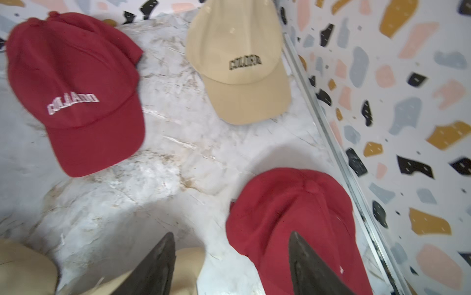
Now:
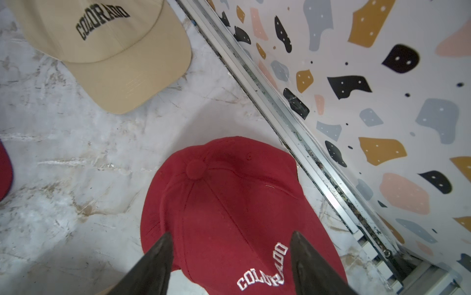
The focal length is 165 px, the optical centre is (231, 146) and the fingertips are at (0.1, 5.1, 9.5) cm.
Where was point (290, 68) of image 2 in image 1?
[363, 136]
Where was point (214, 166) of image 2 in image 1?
[319, 189]
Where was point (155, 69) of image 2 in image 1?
[265, 103]
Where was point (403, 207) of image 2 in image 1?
[435, 278]
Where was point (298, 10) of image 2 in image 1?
[389, 105]
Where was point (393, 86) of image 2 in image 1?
[453, 181]
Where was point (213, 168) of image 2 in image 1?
[319, 191]
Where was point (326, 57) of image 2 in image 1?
[402, 142]
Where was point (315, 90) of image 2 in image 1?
[381, 159]
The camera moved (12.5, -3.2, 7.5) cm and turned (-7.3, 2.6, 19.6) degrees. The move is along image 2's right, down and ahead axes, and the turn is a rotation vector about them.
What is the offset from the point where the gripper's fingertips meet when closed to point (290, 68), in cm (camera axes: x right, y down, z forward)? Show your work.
Match in image 1: (363, 136)
Lens distortion: small
Corrected for the turn = (363, 136) rotated by (7.3, -2.6, -19.6) degrees = (341, 73)
Parallax in x = 341 - 290 = 51 px
Pixels from centre = 341 - 231 = 110 px
Depth = (focal length * move right - pixels from centre * move ahead) / parallax = (165 * 12.5 - 110 * 7.5) / 51 = (2062.5 - 825) / 51 = 1237.5 / 51 = 24.3 cm
Right of the camera: about 8.7 cm
Down from the camera: about -10.7 cm
From the fingertips = (right, down, depth) - fingertips = (8.7, -10.7, 24.3) - (0.1, 5.1, 9.5) = (8.6, -15.8, 14.8) cm
Would the fingertips close on that exact spot? no
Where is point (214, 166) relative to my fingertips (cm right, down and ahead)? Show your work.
Match in image 1: (319, 189)
Lens distortion: small
Corrected for the turn = (319, 189) rotated by (7.3, -2.6, -19.6) degrees = (314, 138)
Parallax in x = 314 - 214 = 100 px
Pixels from centre = 314 - 231 = 83 px
Depth = (focal length * move right - pixels from centre * move ahead) / parallax = (165 * 12.5 - 83 * 7.5) / 100 = (2062.5 - 622.5) / 100 = 1440 / 100 = 14.4 cm
Right of the camera = (x - centre x) * depth / focal length = (214 - 231) * 14.4 / 165 = -1.5 cm
Down from the camera = (y - centre y) * depth / focal length = (166 - 146) * 14.4 / 165 = 1.7 cm
From the fingertips = (right, down, depth) - fingertips = (-1.5, 1.7, 14.4) - (0.1, 5.1, 9.5) = (-1.6, -3.4, 4.9) cm
Would the fingertips close on that exact spot? no
